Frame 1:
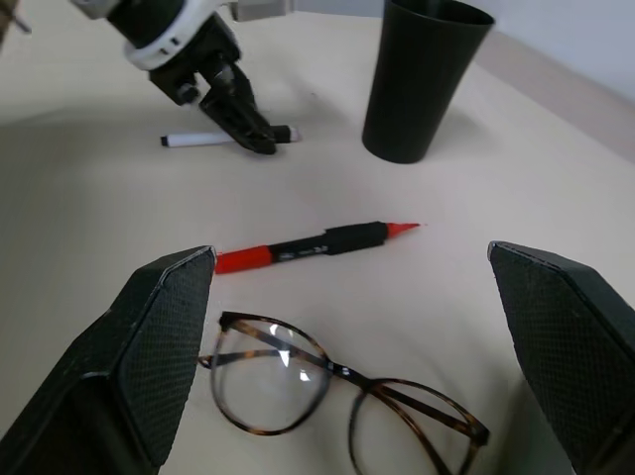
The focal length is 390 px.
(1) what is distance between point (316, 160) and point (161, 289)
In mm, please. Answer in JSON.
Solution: {"estimate_mm": 251}
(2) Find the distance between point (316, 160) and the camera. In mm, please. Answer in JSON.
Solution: {"estimate_mm": 309}
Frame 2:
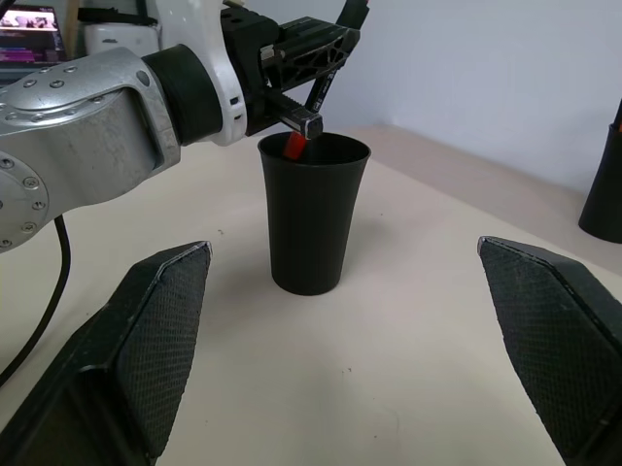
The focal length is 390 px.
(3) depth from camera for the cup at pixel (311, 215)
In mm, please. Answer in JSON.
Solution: {"estimate_mm": 256}
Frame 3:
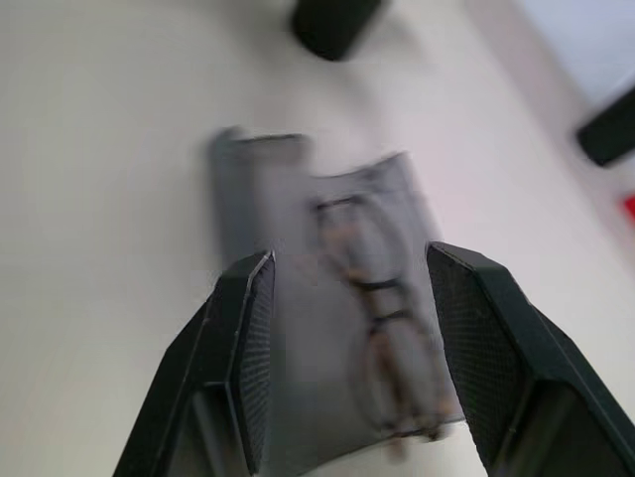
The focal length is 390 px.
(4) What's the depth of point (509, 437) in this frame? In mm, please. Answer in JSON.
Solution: {"estimate_mm": 62}
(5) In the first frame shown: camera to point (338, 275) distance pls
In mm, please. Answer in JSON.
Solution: {"estimate_mm": 228}
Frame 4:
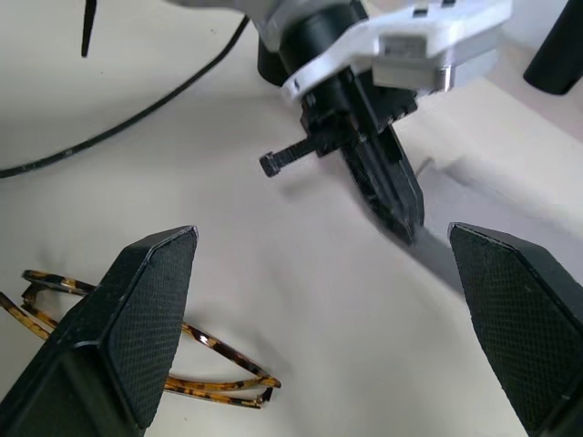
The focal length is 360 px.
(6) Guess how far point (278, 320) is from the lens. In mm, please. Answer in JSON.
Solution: {"estimate_mm": 190}
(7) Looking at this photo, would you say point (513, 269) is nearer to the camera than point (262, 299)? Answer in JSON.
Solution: {"estimate": true}
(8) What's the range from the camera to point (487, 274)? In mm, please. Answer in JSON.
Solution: {"estimate_mm": 83}
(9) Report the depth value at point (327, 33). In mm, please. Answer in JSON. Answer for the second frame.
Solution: {"estimate_mm": 211}
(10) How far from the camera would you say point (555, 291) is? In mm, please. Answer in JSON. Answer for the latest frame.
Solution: {"estimate_mm": 63}
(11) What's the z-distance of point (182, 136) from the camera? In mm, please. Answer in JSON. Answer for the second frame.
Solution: {"estimate_mm": 184}
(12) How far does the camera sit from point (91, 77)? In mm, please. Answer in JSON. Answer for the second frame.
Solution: {"estimate_mm": 155}
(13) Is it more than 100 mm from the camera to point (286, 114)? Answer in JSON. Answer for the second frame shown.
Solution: {"estimate": true}
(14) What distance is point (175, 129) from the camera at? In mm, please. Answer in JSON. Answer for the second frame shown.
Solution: {"estimate_mm": 180}
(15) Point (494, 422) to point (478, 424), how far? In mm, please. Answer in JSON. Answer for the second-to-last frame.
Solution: {"estimate_mm": 6}
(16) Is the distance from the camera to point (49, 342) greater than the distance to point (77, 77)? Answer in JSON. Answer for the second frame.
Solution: {"estimate": true}
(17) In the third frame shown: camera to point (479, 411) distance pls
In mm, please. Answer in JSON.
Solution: {"estimate_mm": 71}
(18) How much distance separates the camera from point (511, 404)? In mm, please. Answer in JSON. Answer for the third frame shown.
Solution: {"estimate_mm": 61}
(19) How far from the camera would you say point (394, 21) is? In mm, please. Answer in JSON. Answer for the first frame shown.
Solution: {"estimate_mm": 251}
